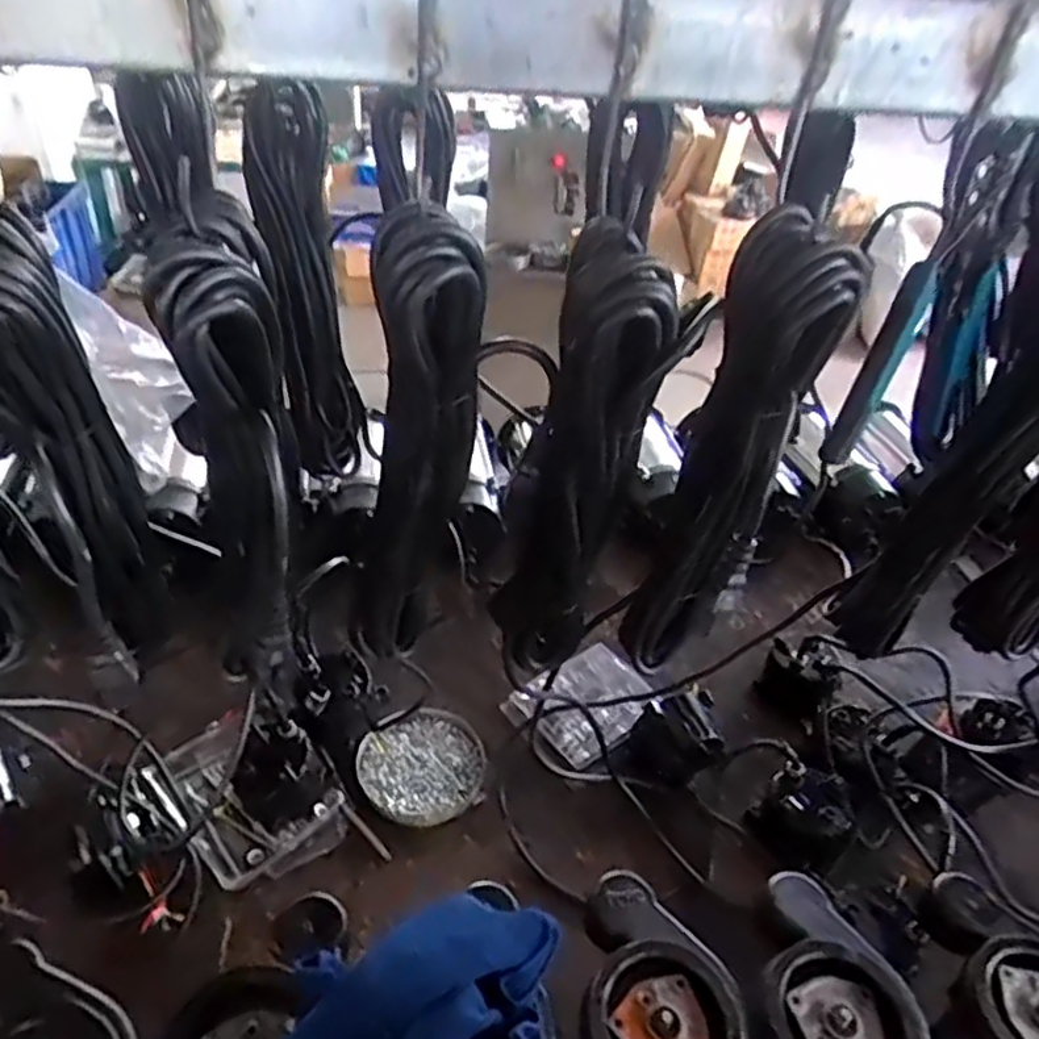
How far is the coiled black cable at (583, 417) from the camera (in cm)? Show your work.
Edges: (633, 236), (520, 667)
Actual size ≈ 27.9 cm
Size in pixels = √((633 − 520)² + (667 − 236)²) = 446 px
Focal length ≈ 810 px
Depth = focal length × actual size / size in pixels = 810 × 27.9 / 446 = 50.7 cm
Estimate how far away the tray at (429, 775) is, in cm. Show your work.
Edges: (354, 767), (487, 767)
Actual size ≈ 15.3 cm
Size in pixels = 487 − 354 = 133 px
Depth = focal length × actual size / size in pixels = 810 × 15.3 / 133 = 93.2 cm
